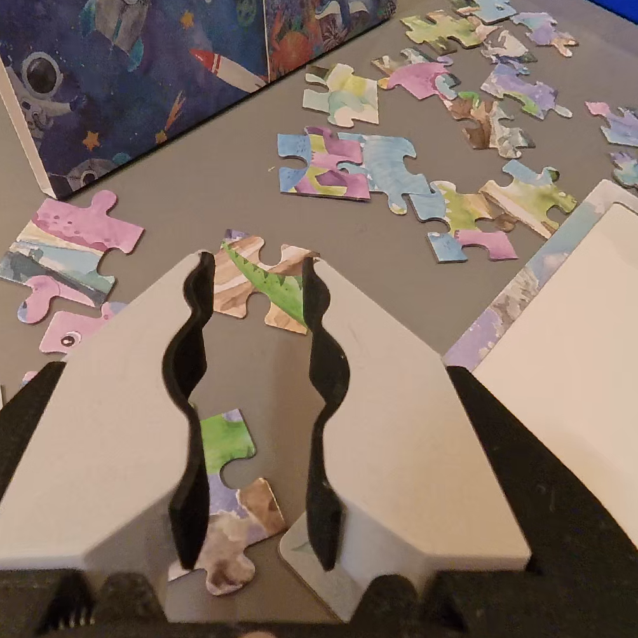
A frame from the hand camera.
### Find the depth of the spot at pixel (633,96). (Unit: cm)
40.9 centimetres

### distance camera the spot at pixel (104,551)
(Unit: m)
0.062 metres

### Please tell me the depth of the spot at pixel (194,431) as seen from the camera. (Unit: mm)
79 millimetres

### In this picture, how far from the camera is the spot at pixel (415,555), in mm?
66 millimetres

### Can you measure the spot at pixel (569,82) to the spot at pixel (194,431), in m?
0.423 metres

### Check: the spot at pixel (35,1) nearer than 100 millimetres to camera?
no

